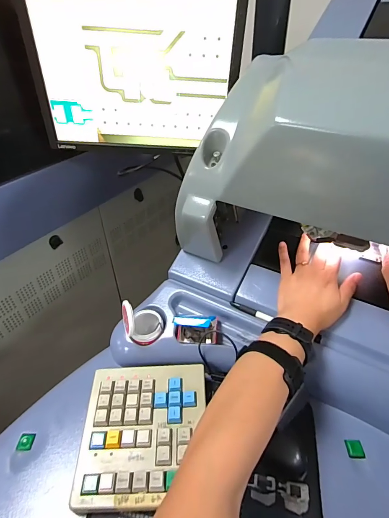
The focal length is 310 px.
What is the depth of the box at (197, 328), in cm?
47.3
